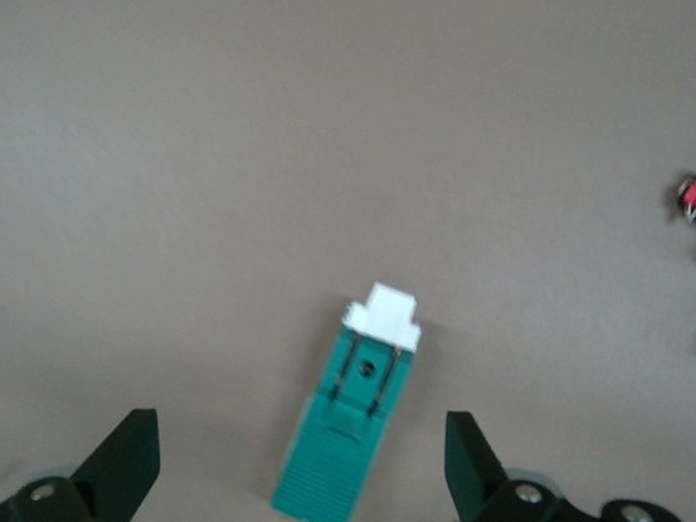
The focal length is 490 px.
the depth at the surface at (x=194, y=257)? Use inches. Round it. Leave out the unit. 12
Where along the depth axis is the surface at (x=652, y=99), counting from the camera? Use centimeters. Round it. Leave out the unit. 32
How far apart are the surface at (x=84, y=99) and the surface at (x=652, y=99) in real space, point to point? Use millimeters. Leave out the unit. 378
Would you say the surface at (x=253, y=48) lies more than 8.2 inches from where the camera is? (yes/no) Yes
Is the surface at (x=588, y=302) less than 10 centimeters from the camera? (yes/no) No
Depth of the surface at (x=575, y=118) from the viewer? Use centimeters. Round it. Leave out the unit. 32
